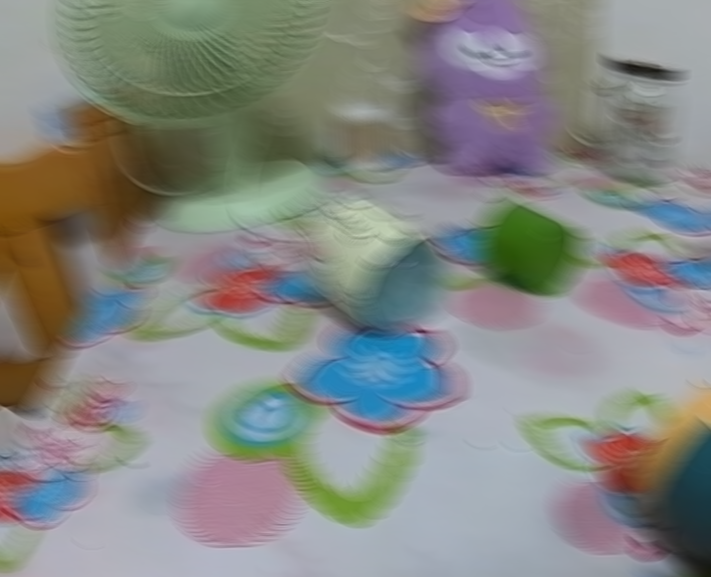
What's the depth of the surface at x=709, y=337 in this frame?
approximately 30.1 centimetres
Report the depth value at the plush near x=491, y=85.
approximately 56.0 centimetres
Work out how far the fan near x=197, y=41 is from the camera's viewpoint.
approximately 40.6 centimetres
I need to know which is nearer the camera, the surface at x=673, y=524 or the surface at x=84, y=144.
the surface at x=673, y=524
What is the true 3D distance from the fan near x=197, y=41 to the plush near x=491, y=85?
approximately 30.6 centimetres
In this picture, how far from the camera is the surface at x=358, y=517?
approximately 21.5 centimetres
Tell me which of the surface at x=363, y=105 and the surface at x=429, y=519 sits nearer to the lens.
the surface at x=429, y=519
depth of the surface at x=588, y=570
approximately 17.7 centimetres
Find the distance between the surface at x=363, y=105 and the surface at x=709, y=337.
approximately 46.2 centimetres
